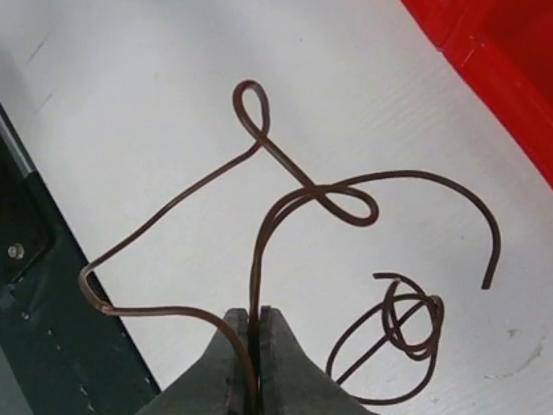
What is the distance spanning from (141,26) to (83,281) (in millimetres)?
205

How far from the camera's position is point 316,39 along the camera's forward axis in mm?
377

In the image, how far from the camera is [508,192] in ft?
1.065

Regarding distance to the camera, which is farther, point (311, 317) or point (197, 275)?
point (197, 275)

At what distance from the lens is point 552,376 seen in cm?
31.1

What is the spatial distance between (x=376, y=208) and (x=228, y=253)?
0.112 meters

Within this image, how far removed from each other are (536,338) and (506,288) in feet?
0.102

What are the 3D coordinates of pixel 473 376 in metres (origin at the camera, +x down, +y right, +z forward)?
(0.098, 0.113, 0.329)

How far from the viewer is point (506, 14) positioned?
289 millimetres

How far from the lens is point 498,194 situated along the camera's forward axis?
1.072 feet

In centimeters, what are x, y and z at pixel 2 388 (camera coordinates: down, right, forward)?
(16.7, -25.4, 50.5)

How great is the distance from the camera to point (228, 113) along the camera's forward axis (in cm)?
40.5

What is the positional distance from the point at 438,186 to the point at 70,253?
0.986 feet

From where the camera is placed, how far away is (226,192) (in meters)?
0.403

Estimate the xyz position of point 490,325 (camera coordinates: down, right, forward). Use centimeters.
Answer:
(6.8, 12.1, 32.6)

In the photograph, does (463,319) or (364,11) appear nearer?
(463,319)

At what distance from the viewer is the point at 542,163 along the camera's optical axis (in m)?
0.287

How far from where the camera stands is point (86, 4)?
464 mm

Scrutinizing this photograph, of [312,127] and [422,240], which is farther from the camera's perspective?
[312,127]

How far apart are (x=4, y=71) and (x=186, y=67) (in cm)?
19.6

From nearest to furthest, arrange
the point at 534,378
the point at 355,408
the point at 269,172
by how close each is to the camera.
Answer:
the point at 355,408 → the point at 534,378 → the point at 269,172

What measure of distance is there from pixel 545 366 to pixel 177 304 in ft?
0.812

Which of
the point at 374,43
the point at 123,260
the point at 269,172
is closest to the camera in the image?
the point at 374,43
